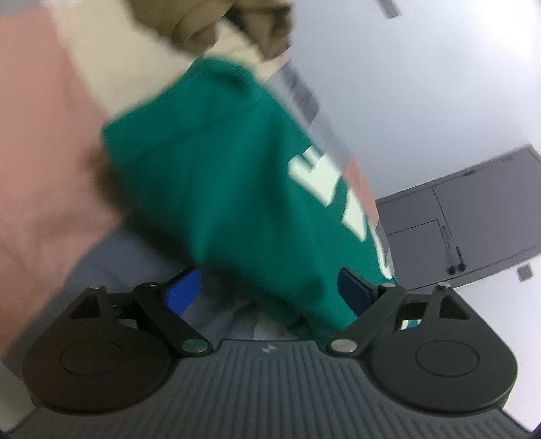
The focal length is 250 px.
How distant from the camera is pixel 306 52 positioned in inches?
51.15

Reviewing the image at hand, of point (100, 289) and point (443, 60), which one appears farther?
point (443, 60)

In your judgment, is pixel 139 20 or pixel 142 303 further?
pixel 139 20

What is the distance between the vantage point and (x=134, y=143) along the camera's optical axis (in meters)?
0.120

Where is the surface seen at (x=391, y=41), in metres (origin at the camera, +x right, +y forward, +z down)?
(0.719, 1.101, -1.032)

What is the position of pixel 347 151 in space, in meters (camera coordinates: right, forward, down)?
(0.240, 0.739, -0.200)

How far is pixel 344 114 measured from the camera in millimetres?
1559

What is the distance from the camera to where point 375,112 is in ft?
4.888

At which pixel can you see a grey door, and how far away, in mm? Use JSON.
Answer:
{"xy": [473, 216], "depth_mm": 1304}

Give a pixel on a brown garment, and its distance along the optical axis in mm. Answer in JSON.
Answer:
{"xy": [216, 20], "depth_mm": 254}

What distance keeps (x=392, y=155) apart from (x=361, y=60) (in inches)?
29.51

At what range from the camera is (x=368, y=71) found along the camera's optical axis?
4.237 feet

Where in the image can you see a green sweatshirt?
(230,176)

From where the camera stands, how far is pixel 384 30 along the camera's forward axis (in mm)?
1064

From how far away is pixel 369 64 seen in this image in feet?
4.117

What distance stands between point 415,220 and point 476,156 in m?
0.783

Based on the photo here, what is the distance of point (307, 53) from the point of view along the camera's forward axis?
51.24 inches

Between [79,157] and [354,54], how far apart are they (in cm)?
157.7

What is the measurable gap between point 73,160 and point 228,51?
349 mm
